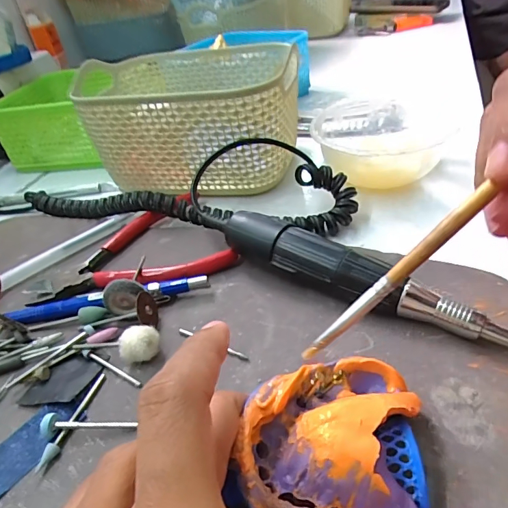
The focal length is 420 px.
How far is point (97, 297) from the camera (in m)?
0.233
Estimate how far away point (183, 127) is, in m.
0.307
